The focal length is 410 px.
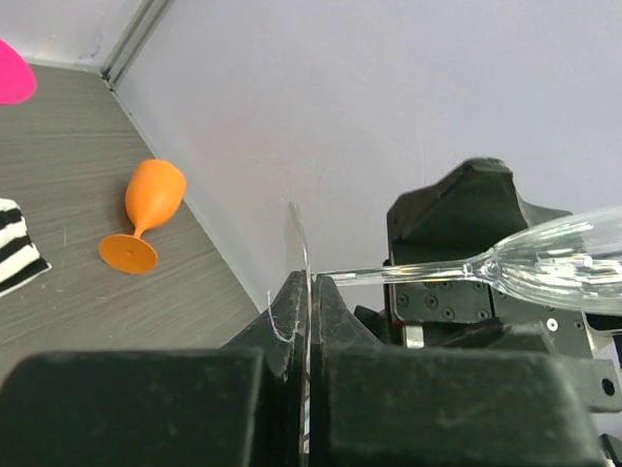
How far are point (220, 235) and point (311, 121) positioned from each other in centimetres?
26.7

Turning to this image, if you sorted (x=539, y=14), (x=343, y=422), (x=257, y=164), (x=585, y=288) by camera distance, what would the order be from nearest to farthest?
(x=343, y=422)
(x=585, y=288)
(x=539, y=14)
(x=257, y=164)

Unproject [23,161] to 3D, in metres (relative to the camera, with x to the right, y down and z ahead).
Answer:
(-0.389, -0.097, 0.554)

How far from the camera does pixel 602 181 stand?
51.6 cm

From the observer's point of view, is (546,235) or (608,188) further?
(608,188)

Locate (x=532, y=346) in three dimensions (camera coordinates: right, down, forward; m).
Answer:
(0.061, 0.031, 0.111)

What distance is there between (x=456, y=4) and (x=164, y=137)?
0.560 m

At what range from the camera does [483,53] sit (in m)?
0.542

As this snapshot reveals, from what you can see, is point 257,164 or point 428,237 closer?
point 428,237

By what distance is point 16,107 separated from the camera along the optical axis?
595 mm

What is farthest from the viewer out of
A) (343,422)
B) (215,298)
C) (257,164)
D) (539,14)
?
(257,164)

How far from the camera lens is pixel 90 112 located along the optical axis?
0.698m

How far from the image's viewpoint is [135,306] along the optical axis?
55.1 centimetres

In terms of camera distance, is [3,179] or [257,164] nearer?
[3,179]

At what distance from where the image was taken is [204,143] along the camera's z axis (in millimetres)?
770

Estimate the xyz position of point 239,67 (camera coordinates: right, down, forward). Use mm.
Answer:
(-123, -283, 705)

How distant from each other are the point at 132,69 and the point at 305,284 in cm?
82.9

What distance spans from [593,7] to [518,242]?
48.8 cm

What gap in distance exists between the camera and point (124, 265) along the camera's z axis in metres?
0.562

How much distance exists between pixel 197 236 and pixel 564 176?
0.565 meters

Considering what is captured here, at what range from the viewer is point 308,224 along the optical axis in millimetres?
714

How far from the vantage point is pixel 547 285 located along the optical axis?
0.506 feet

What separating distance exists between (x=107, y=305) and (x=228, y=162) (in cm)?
33.9
